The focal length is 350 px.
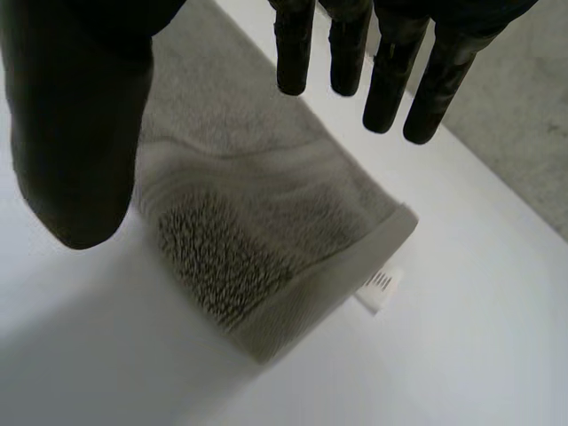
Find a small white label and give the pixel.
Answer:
[380, 288]

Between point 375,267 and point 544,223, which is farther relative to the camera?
point 544,223

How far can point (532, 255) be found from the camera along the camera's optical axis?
0.522 metres

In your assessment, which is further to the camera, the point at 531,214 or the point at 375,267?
the point at 531,214

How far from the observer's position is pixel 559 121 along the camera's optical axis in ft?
1.767

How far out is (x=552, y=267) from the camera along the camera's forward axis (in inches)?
20.72

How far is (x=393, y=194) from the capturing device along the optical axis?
465mm

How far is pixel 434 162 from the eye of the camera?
21.50 inches

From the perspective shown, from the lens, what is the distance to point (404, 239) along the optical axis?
1.410 ft

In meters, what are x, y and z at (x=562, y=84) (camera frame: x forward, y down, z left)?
(0.524, -0.190, -0.426)

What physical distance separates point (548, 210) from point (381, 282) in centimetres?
40.2

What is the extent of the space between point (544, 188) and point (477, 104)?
0.178 meters

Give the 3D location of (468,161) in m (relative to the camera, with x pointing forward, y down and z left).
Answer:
(0.595, -0.084, -0.320)

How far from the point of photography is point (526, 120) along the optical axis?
561 millimetres

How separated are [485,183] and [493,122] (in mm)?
106

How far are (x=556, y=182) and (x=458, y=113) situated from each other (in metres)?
0.191

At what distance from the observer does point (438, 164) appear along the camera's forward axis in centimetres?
55.1

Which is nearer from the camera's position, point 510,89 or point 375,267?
point 375,267
